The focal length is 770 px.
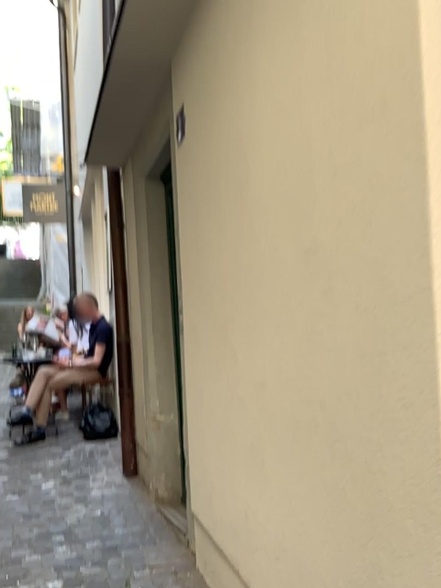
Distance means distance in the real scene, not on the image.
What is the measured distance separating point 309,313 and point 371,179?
0.48 m

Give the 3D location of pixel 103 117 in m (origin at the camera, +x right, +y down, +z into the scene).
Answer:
(-0.69, -1.04, 4.66)

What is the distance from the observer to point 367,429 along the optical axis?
1676 mm

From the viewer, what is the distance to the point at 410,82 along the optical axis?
57.7 inches

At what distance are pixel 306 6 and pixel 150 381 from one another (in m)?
3.25

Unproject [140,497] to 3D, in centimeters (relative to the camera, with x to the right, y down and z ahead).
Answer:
(-51, 129, 485)

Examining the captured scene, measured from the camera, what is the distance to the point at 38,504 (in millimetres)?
4712

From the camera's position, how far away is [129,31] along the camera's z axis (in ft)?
11.7

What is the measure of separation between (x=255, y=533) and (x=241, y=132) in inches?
53.2

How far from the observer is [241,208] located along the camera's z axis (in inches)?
105

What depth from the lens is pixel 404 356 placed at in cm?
150

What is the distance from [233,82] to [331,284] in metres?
1.12

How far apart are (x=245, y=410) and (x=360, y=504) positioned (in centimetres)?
98

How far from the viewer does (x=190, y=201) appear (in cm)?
344

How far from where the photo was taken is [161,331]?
4.78 m

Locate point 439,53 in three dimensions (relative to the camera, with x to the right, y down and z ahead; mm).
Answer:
(402, -441, 1450)

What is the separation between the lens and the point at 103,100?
4384 millimetres
